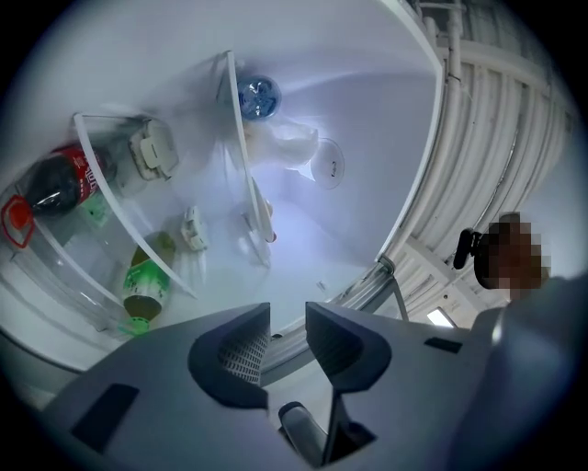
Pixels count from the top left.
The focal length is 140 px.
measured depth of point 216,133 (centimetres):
31.3
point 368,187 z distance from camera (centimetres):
24.9
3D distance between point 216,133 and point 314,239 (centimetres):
42.6
